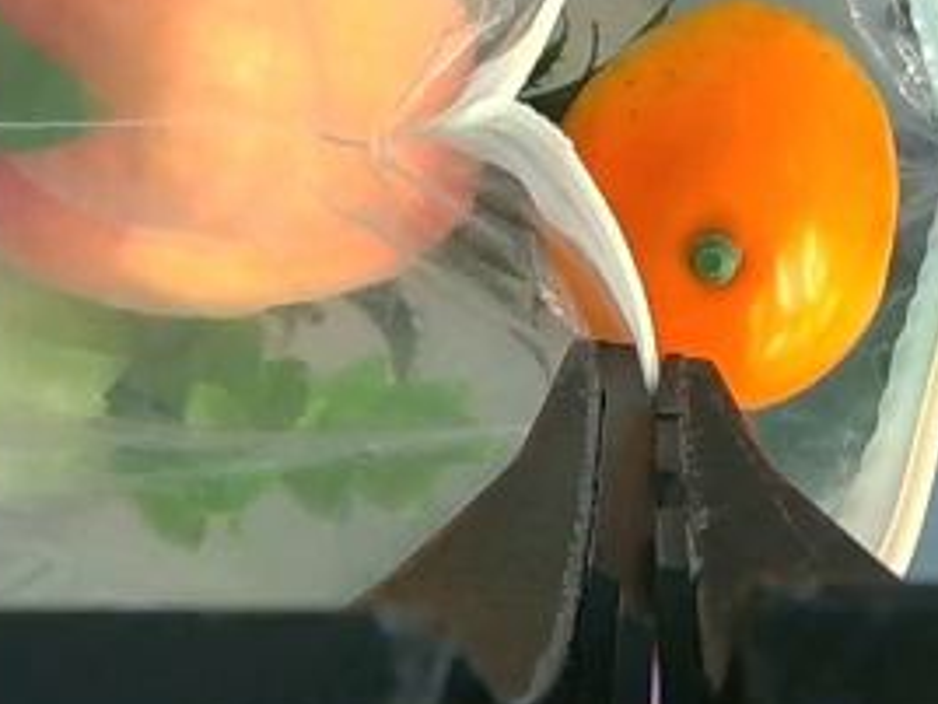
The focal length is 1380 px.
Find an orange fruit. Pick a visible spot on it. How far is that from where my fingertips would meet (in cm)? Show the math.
Where the fingertips would meet: pixel (647, 369), depth ≈ 14.9 cm
Orange fruit: pixel (733, 138), depth ≈ 20.3 cm
Ahead = object depth - fingertip depth = 20.3 - 14.9 = 5.4 cm
Right of the fingertips ≈ 1.1 cm
Down from the fingertips ≈ -2.7 cm
Distance = √(ahead² + right² + down²) = √(5.4² + 1.1² + (-2.7)²) = 6.1 cm
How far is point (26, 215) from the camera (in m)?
0.187
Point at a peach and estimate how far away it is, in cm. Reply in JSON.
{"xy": [260, 68], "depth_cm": 17.4}
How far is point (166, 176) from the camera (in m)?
0.176
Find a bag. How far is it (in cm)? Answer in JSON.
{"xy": [82, 26], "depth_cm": 18.2}
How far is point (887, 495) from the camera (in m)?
0.211
